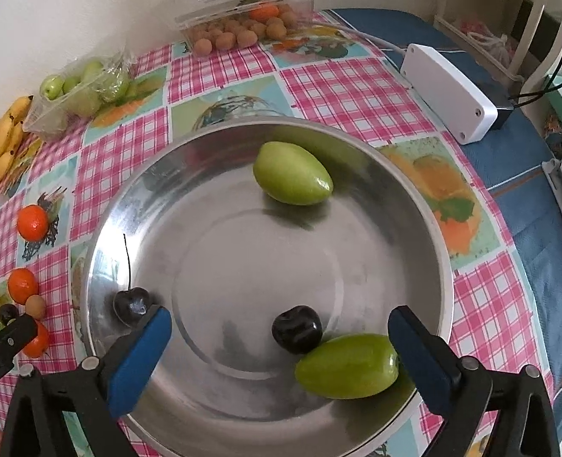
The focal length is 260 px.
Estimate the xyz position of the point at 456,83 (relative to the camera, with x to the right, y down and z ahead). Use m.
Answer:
(0.159, -0.131, 0.168)

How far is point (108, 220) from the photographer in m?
0.155

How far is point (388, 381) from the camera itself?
0.106 metres

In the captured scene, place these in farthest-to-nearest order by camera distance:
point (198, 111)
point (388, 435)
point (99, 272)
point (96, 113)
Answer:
point (96, 113) > point (198, 111) > point (99, 272) > point (388, 435)

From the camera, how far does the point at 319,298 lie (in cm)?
15.6

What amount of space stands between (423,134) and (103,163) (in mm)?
315

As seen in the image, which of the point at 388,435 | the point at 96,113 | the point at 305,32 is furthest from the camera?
the point at 305,32

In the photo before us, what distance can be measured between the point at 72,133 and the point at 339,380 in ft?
1.306

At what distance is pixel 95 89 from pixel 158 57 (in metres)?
0.130

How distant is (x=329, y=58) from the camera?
0.245 meters

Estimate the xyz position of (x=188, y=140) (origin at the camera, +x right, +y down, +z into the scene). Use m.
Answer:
(-0.066, -0.064, 0.172)

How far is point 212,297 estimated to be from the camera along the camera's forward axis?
0.161m

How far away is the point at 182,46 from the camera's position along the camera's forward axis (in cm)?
30.5

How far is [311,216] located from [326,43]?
24.3 cm

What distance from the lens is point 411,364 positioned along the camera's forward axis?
0.259ft

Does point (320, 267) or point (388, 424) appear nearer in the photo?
point (388, 424)

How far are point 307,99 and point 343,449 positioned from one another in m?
0.268

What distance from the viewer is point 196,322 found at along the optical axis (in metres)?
0.156

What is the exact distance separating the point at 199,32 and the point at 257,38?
7.6cm

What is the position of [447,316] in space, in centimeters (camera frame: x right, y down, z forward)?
(8.9, 4.6, 11.3)

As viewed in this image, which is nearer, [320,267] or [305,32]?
[320,267]

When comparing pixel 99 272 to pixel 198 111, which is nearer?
pixel 99 272

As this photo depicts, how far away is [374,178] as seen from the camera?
0.523 ft
